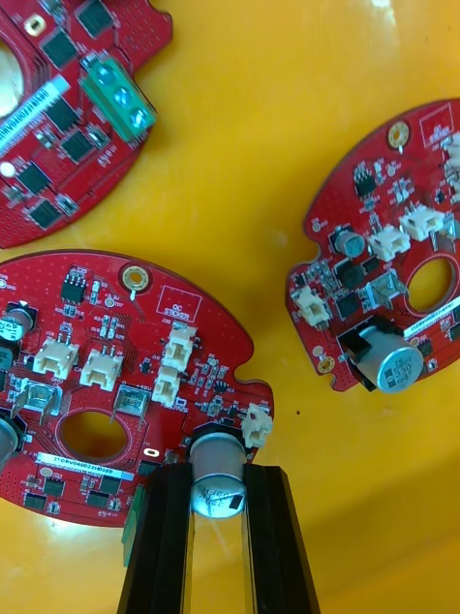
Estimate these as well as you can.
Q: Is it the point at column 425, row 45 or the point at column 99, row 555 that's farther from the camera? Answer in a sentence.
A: In terms of distance to the camera, between the point at column 425, row 45 and the point at column 99, row 555 the larger belongs to the point at column 99, row 555.
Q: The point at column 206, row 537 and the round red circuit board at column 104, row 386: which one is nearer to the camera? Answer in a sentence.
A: In the depth comparison of the point at column 206, row 537 and the round red circuit board at column 104, row 386, the closer one is the round red circuit board at column 104, row 386.
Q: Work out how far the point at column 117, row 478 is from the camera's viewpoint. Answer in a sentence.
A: The range from the camera to the point at column 117, row 478 is 11.7 centimetres.
